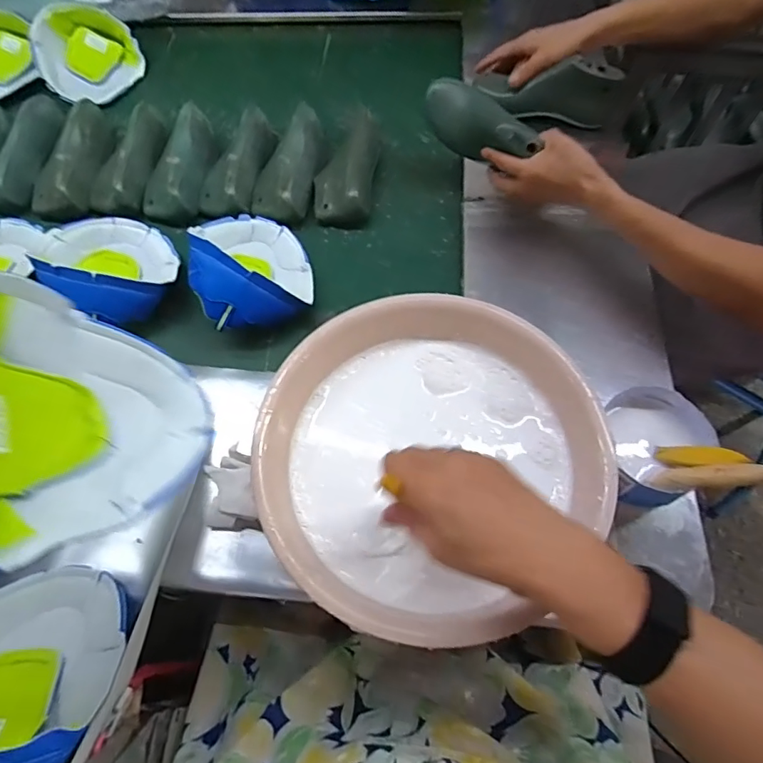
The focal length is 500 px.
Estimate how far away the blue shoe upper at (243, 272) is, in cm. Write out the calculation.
Edges: (187, 272), (312, 272)
Physical size ≈ 16.6 cm
Size in the image = 312 - 187 = 125 px
Depth = focal length · physical size / size in the image = 500 · 16.6 / 125 = 66.4 cm
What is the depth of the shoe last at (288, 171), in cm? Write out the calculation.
Edges: (311, 107), (274, 220)
Physical size ≈ 18.7 cm
Size in the image = √((311 - 274)² + (220 - 107)²) = 119 px
Depth = focal length · physical size / size in the image = 500 · 18.7 / 119 = 78.6 cm
